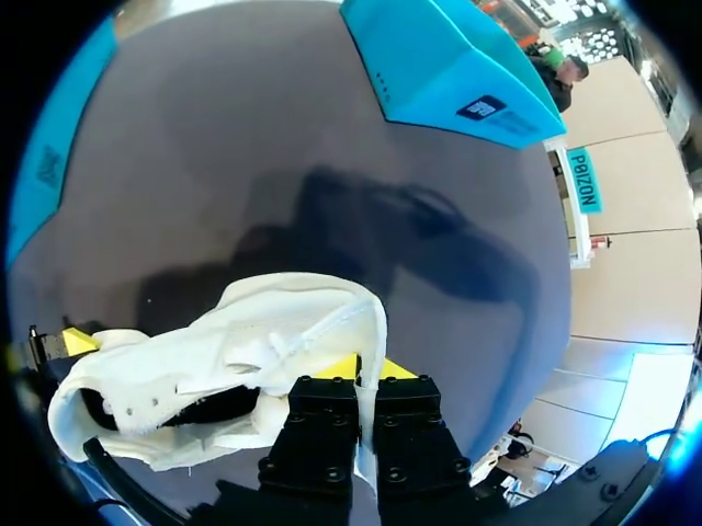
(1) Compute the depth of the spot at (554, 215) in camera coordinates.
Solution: 18.8 inches
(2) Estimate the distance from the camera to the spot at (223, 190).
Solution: 6.2 inches
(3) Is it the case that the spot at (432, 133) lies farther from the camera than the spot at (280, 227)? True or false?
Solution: true
